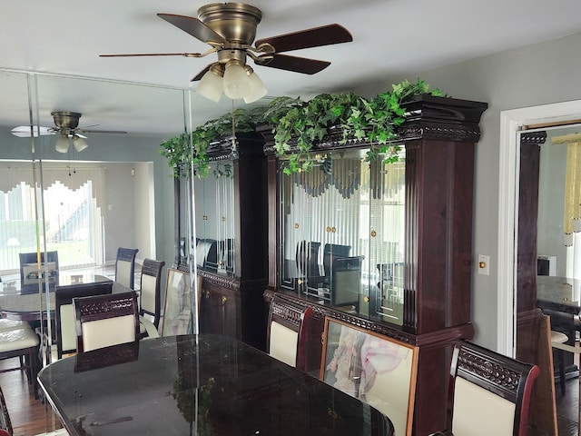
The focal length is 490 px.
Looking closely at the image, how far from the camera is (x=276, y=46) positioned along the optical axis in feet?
6.27

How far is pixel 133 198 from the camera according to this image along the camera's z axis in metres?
3.69

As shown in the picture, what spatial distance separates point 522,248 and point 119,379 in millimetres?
2228

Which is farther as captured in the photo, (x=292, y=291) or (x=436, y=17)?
(x=292, y=291)

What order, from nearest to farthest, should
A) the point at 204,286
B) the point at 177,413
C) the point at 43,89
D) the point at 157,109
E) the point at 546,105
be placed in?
the point at 177,413 < the point at 546,105 < the point at 43,89 < the point at 157,109 < the point at 204,286

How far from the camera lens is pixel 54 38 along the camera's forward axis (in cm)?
245

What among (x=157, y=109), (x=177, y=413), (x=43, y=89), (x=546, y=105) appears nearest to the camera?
(x=177, y=413)

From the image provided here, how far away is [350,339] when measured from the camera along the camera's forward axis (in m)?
3.15

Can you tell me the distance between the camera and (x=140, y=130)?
12.4ft

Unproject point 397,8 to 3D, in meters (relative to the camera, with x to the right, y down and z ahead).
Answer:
(0.44, -0.87, 2.06)

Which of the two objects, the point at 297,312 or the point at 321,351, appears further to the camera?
the point at 321,351

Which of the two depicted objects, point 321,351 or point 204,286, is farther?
point 204,286

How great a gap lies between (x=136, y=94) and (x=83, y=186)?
77cm

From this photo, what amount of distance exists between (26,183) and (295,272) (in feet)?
6.38

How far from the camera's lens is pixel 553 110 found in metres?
2.52

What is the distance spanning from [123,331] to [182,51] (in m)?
1.72

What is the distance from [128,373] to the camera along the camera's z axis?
2316 mm

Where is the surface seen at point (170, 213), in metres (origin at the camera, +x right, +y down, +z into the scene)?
(-0.96, -0.04, 3.94)

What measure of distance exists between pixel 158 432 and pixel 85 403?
0.44 metres

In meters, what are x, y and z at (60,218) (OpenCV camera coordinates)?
(-1.56, 0.00, 3.36)

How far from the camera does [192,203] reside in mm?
4066

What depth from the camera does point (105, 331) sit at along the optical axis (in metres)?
3.01

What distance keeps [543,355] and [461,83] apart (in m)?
1.65
